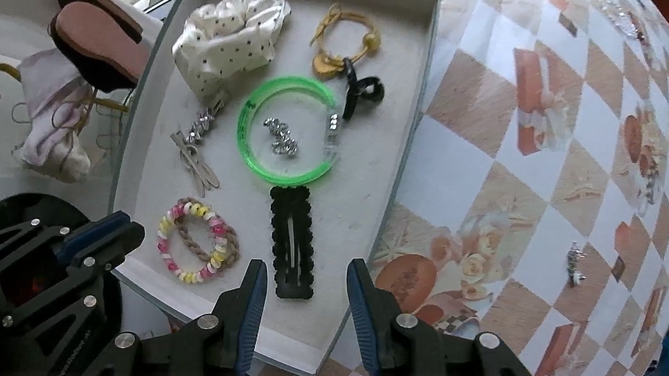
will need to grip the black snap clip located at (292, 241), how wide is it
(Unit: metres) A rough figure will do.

0.03

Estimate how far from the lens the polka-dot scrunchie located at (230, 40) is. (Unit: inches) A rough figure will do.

6

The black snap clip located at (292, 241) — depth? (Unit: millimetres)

198

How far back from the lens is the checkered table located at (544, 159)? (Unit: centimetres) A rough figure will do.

16

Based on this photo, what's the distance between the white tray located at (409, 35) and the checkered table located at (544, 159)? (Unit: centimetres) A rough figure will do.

15

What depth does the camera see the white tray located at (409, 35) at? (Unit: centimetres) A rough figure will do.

18

